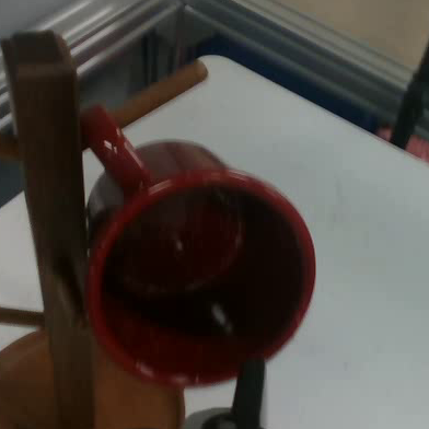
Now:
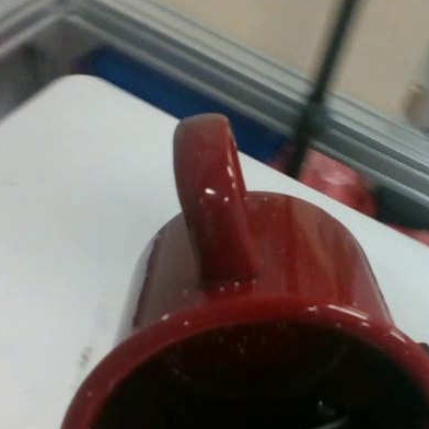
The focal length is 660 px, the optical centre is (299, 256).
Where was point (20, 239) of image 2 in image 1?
hidden
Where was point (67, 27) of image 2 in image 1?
[183, 18]
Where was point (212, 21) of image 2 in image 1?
[319, 13]
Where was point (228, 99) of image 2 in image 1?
[330, 85]
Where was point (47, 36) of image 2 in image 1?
[168, 25]
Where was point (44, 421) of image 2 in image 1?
hidden
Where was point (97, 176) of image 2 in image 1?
[236, 143]
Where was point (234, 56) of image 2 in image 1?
[340, 45]
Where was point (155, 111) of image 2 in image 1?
[280, 89]
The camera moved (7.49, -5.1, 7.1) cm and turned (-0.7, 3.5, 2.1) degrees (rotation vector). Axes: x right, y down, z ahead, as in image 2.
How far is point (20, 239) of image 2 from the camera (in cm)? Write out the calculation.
Same point in image 1: hidden, so can't triangulate
Estimated depth ≈ 55.8 cm
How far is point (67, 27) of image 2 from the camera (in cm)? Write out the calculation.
Same point in image 1: (183, 18)
Lens distortion: small
Corrected for the turn = (183, 18) rotated by (0.7, -3.5, -2.1) degrees = (131, 11)
Shift in x = 131 − 67 = 64 px
Pixels from centre = 131 − 299 = -168 px
Depth = (focal length × move right − pixels from centre × move ahead) ÷ shift = (660 × 7.49 − (-168) × 7.1) ÷ 64 = (4943.4 − (-1192.8)) ÷ 64 = 6136.2 ÷ 64 = 95.9 cm
